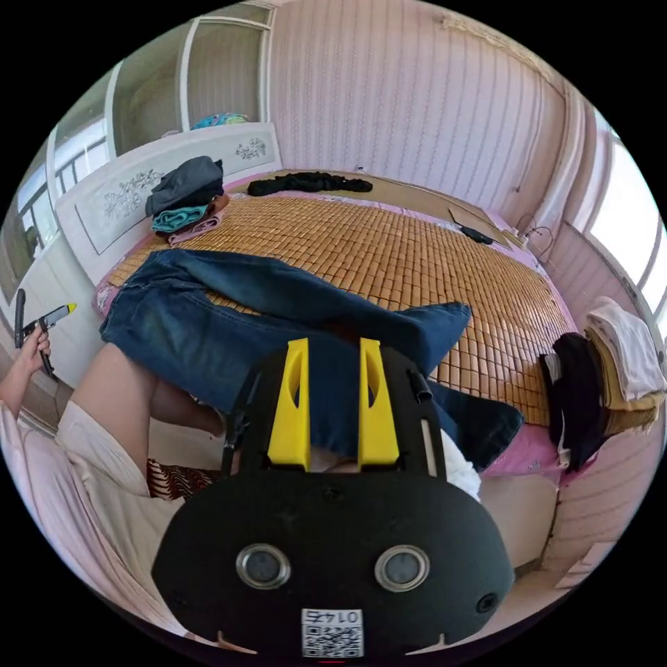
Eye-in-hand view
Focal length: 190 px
How far away does the spot at pixel <344, 262> sit from the point where this was shot (centimetres)? Leave out the unit.
43.8
which one closer to camera, the spot at pixel <274, 422> or the spot at pixel <476, 291>?
spot at pixel <274, 422>
When you look at this photo, can you tell me which of the two, the spot at pixel <303, 185> or the spot at pixel <464, 350>, is positioned farther away from the camera that took it?
spot at pixel <303, 185>
Give me the direct distance from the spot at pixel <464, 350> to the spot at pixel <284, 216>. Answer in centimetres. Leave out the unit.
68.0
